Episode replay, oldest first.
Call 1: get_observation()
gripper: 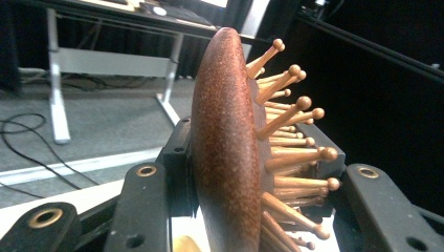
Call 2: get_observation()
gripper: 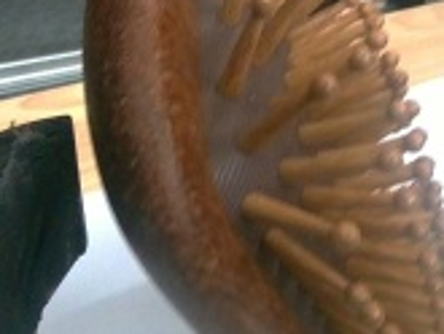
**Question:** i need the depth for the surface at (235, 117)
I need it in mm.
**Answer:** 76 mm

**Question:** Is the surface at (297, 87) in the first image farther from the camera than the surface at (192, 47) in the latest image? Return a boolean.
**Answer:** true

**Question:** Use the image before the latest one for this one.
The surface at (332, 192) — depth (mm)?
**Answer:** 79 mm

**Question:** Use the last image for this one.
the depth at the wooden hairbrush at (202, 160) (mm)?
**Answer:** 69 mm

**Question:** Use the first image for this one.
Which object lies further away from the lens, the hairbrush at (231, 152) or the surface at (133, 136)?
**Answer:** the surface at (133, 136)

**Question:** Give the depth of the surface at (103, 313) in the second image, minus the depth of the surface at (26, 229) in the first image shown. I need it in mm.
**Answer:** 222 mm

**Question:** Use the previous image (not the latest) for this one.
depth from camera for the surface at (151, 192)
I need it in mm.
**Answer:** 65 mm

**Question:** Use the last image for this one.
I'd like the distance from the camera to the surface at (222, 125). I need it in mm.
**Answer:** 75 mm

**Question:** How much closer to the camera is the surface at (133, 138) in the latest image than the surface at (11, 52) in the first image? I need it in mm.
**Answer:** 1123 mm

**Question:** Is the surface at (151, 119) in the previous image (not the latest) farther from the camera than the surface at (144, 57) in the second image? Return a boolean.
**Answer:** true

